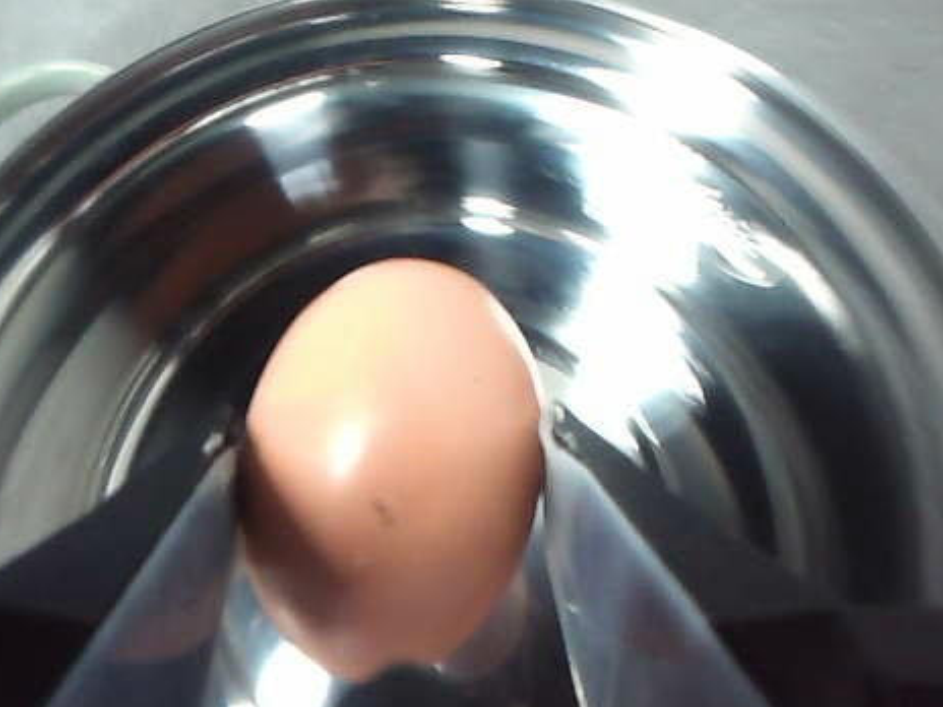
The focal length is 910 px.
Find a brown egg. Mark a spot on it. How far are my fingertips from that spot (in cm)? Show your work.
Where the fingertips would meet: pixel (391, 431), depth ≈ 13.4 cm
Brown egg: pixel (391, 466), depth ≈ 11.1 cm
Forward = object depth − fingertip depth = 11.1 − 13.4 = -2.3 cm
Right of the fingertips ≈ 0.0 cm
Down from the fingertips ≈ 0.0 cm
Total distance = √(forward² + right² + down²) = √((-2.3)² + 0.0² + 0.0²) = 2.3 cm
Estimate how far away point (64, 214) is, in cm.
20.8
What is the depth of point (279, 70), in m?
0.21
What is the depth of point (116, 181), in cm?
21.0
